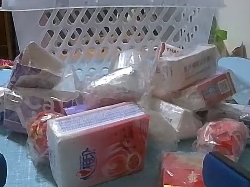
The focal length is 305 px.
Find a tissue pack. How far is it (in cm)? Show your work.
Location: (98, 147)
Endpoints: (49, 159), (147, 133)
Apparent size = √((147 − 49)² + (159 − 133)²) = 101 px
True size ≈ 7.6 cm
Distance from the camera = focal length × true size / apparent size = 305 × 7.6 / 101 = 23.0 cm
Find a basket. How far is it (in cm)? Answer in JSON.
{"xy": [112, 24], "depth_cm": 35.9}
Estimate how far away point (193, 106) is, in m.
0.28
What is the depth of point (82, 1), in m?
0.34
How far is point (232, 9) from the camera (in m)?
1.18
